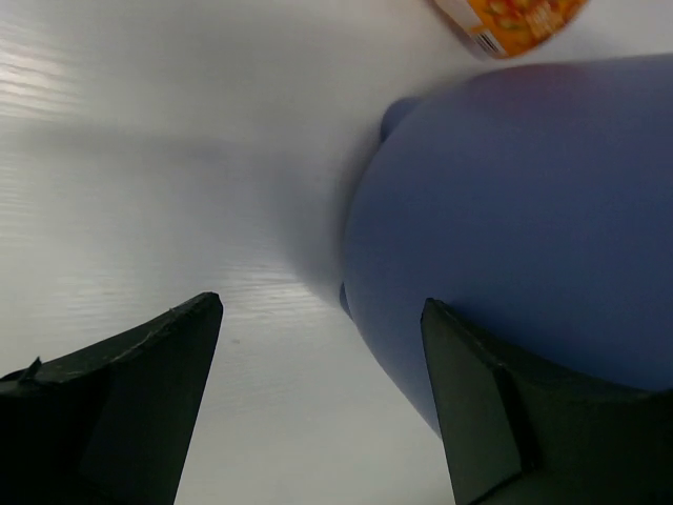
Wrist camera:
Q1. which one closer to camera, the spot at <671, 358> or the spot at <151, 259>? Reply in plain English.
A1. Looks like the spot at <671, 358>.

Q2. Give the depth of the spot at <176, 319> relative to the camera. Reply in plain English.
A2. It's 11.5 centimeters away.

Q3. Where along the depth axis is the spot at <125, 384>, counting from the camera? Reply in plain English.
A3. Estimated at 8.5 centimeters.

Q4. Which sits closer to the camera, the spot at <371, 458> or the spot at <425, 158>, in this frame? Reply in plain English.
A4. The spot at <425, 158> is closer.

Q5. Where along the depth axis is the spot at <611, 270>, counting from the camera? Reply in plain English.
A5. 9.7 centimeters.

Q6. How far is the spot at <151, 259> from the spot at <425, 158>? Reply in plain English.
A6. Estimated: 14.1 centimeters.

